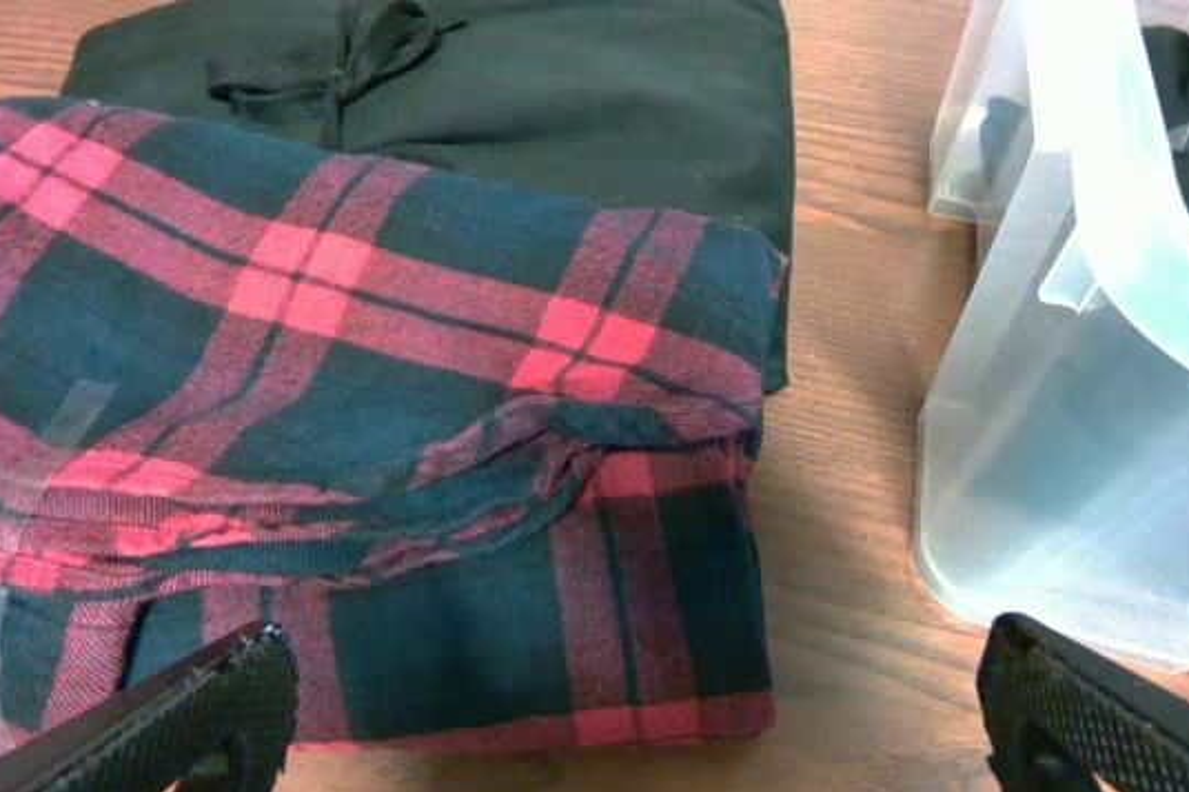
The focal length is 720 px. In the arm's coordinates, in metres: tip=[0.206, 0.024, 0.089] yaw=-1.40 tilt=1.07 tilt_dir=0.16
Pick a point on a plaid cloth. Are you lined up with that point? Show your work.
Plaid cloth: at (409, 453)
Going straight down, the gripper lands at: (605, 764)
Gap right in the picture ≈ -0.050 m
Gap up in the picture ≈ 0.062 m
Picture right, in the arm's axes = (cos(yaw), sin(yaw)) = (cos(-1.40), sin(-1.40)) = (0.170, -0.985)
Picture up, in the arm's axes = (-sin(yaw), cos(yaw)) = (0.985, 0.170)
Move = gap right × picture right + gap up × picture up = -0.050 × (0.170, -0.985) + 0.062 × (0.985, 0.170) = (0.053, 0.060) m
Goal = tip + move = (0.206, 0.024) + (0.053, 0.060) = (0.259, 0.084) m
Distance to move = √(0.053² + 0.060²) = 0.080 m
Lined up (within 0.02 m)? 0.080 ≥ 0.02, so no
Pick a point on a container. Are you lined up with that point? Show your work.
Container: at (1123, 500)
Going straight down, the gripper lands at: (605, 764)
Gap right in the picture ≈ 0.089 m
Gap up in the picture ≈ 0.032 m
Picture right, in the arm's axes = (cos(yaw), sin(yaw)) = (cos(-1.40), sin(-1.40)) = (0.170, -0.985)
Picture up, in the arm's axes = (-sin(yaw), cos(yaw)) = (0.985, 0.170)
Move = gap right × picture right + gap up × picture up = 0.089 × (0.170, -0.985) + 0.032 × (0.985, 0.170) = (0.047, -0.082) m
Goal = tip + move = (0.206, 0.024) + (0.047, -0.082) = (0.253, -0.058) m
Distance to move = √(0.047² + (-0.082)²) = 0.095 m
Lined up (within 0.02 m)? 0.095 ≥ 0.02, so no
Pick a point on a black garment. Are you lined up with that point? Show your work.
Black garment: at (606, 100)
Going straight down, the gripper lands at: (605, 764)
Gap right in the picture ≈ -0.005 m
Gap up in the picture ≈ 0.198 m
Picture right, in the arm's axes = (cos(yaw), sin(yaw)) = (cos(-1.40), sin(-1.40)) = (0.170, -0.985)
Picture up, in the arm's axes = (-sin(yaw), cos(yaw)) = (0.985, 0.170)
Move = gap right × picture right + gap up × picture up = -0.005 × (0.170, -0.985) + 0.198 × (0.985, 0.170) = (0.194, 0.039) m
Goal = tip + move = (0.206, 0.024) + (0.194, 0.039) = (0.400, 0.063) m
Distance to move = √(0.194² + 0.039²) = 0.198 m
Lined up (within 0.02 m)? 0.198 ≥ 0.02, so no
